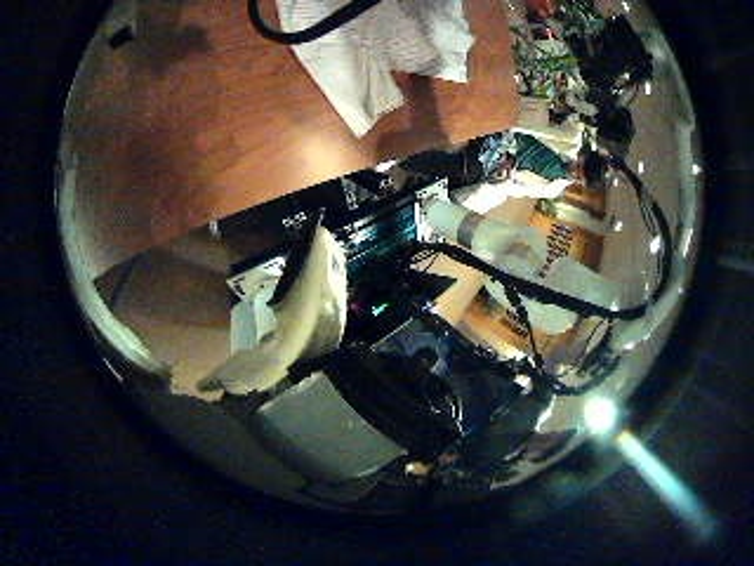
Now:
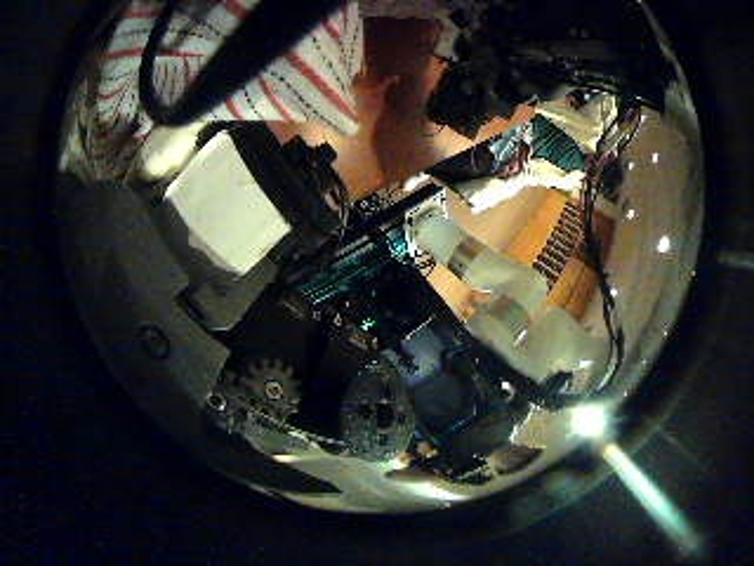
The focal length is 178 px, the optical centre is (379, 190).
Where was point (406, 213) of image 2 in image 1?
[417, 193]
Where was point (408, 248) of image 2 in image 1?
[417, 231]
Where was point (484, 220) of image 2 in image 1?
hidden
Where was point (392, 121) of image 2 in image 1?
[416, 104]
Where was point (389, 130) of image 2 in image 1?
[414, 111]
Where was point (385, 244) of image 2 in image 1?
[398, 222]
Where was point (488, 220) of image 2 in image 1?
hidden
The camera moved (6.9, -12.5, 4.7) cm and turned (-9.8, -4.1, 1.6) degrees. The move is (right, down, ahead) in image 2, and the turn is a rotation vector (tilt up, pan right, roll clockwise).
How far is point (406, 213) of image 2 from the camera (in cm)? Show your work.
Same point in image 1: (417, 193)
Lens distortion: small
Without the rotation = (417, 193) rotated by (9.8, 4.1, -1.6) degrees = (431, 161)
Disparity in y = 161 - 213 = -52 px
Pixels from centre = 161 - 190 = -29 px
Depth = (focal length * move down - pixels from centre * move ahead) / disparity = (178 * (-12.5) - (-29) * 4.7) / (-52) = (-2225 - (-136.3)) / (-52) = -2088.7 / (-52) = 40.2 cm
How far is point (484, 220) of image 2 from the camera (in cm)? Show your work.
Same point in image 1: hidden, so can't triangulate
Estimated depth ~ 243.5 cm
